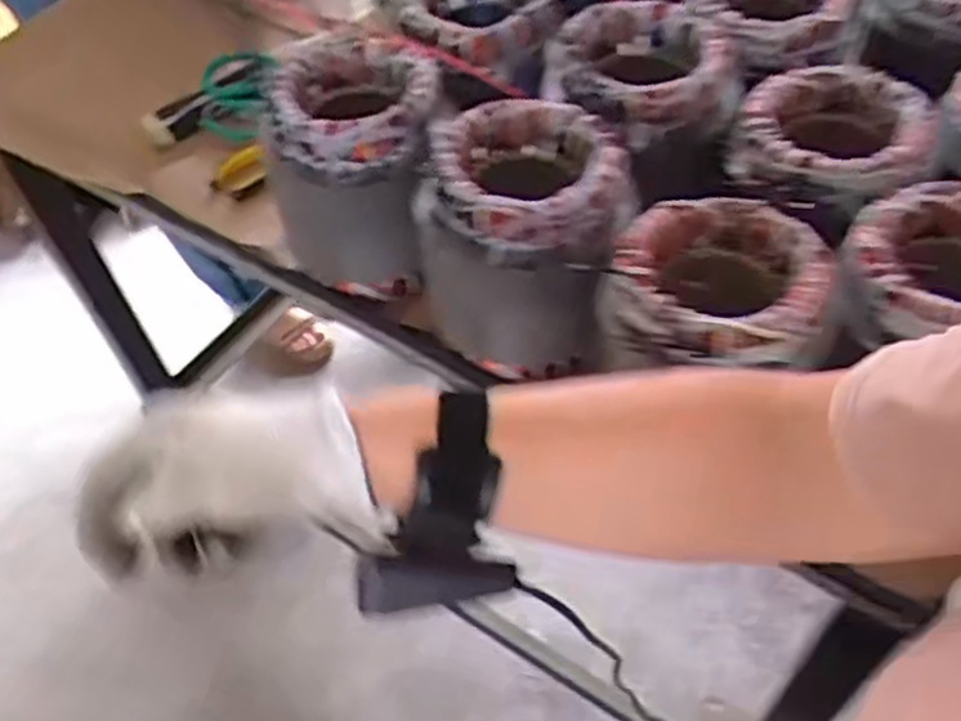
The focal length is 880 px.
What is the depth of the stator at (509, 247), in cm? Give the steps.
Edge pixels: (529, 99), (527, 377)
Real span ≈ 21.1 cm
Span in pixels = √((529 - 527)² + (377 - 99)²) = 278 px
Depth = focal length · real span / span in pixels = 880 · 21.1 / 278 = 66.8 cm
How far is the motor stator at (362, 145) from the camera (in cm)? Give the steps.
Edge pixels: (350, 34), (350, 285)
Real span ≈ 20.6 cm
Span in pixels = 285 - 34 = 251 px
Depth = focal length · real span / span in pixels = 880 · 20.6 / 251 = 72.2 cm
